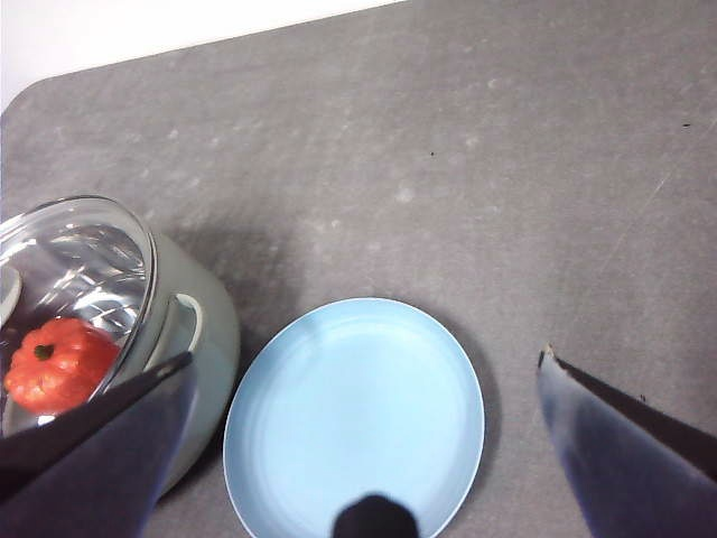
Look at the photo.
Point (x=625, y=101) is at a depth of 475 millimeters.
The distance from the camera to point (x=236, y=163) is 615 millimeters.
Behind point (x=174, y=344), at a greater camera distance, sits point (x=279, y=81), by 330 millimeters.
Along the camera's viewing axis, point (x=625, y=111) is 468 millimeters out.
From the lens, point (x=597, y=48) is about 523 millimeters away.
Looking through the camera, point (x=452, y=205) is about 477 millimeters away.
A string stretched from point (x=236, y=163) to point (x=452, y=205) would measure 284 millimeters.
